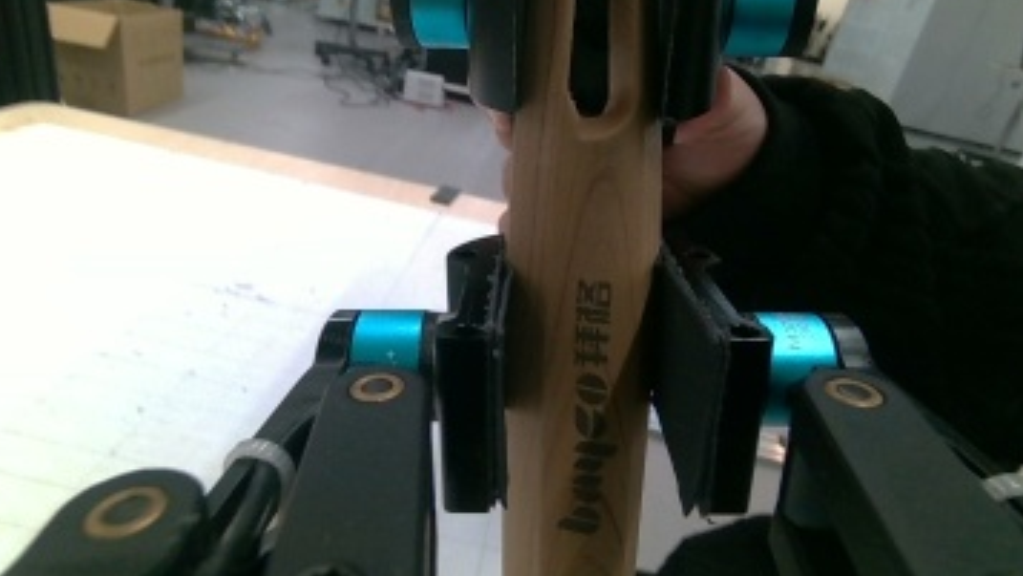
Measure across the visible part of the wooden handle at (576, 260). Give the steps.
Actual span ~ 1.9 cm
Edge pixels: (510, 257), (650, 264)
Span in the image = sqrt((650 - 510)**2 + (264 - 257)**2) = 140 px
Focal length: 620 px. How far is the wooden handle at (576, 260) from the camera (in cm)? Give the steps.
Depth = focal length * actual span / span in the image = 620 * 1.9 / 140 = 8.4 cm
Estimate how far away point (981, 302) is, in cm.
25.0
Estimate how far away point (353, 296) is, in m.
0.415
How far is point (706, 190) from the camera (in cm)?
23.0
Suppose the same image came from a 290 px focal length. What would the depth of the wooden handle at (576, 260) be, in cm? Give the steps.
Depth = focal length * actual span / span in the image = 290 * 1.9 / 140 = 3.9 cm
